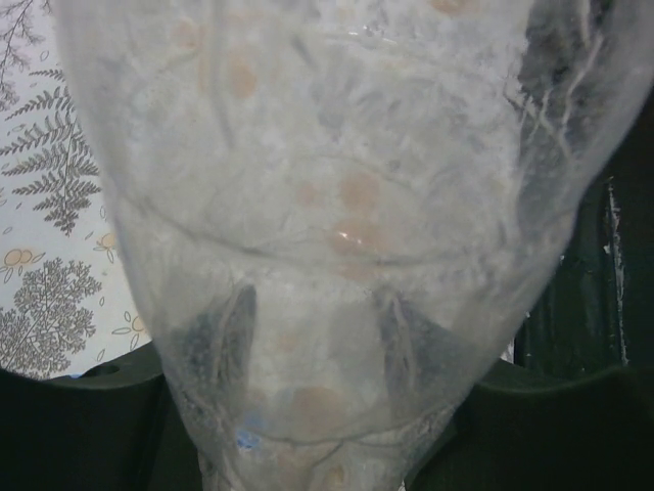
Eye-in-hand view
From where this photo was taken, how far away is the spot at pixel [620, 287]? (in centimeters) 26.8 centimeters
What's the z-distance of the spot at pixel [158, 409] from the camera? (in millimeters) 65 millimeters
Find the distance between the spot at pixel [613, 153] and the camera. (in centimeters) 31.0 centimeters
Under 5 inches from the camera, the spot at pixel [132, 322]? no
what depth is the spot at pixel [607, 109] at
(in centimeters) 32.1 centimeters
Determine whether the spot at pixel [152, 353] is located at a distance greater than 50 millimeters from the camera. yes
